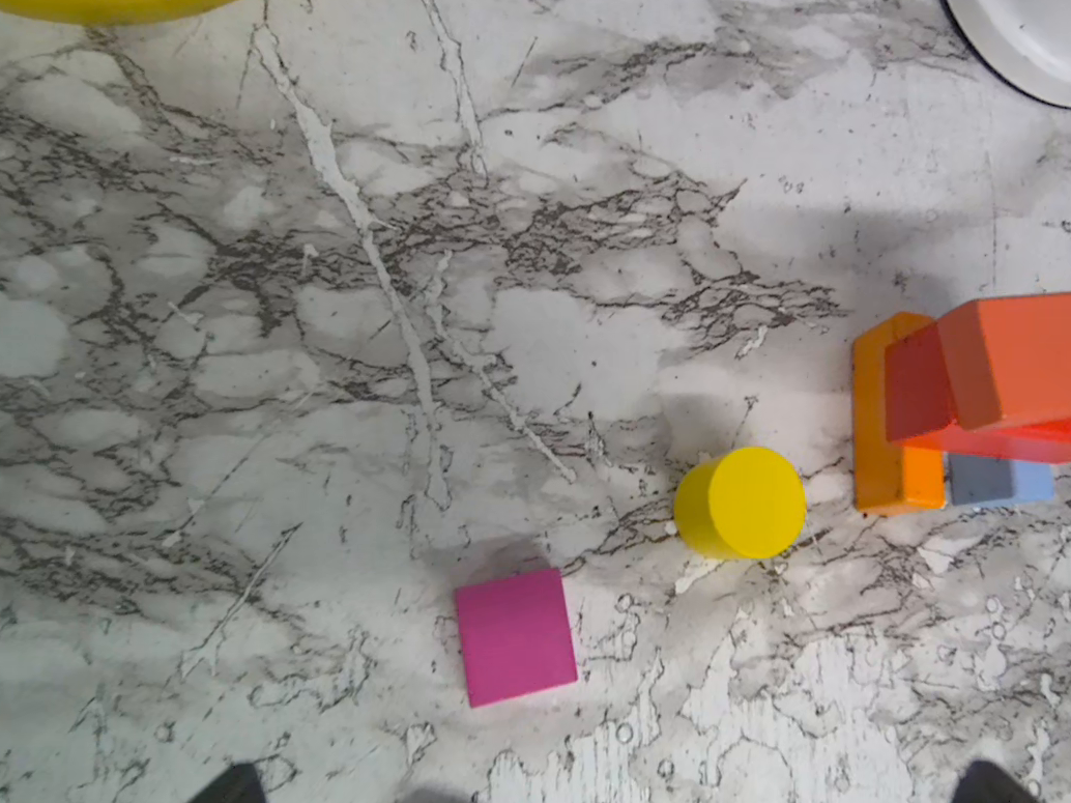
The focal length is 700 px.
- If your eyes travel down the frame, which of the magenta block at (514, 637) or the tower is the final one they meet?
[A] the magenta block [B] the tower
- A
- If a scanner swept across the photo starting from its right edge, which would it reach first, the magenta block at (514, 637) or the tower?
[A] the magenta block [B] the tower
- B
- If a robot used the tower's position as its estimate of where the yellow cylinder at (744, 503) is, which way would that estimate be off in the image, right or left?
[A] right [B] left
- A
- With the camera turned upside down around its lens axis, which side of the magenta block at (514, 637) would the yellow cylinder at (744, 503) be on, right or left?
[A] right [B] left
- B
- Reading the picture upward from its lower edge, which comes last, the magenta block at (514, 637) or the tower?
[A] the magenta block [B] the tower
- B
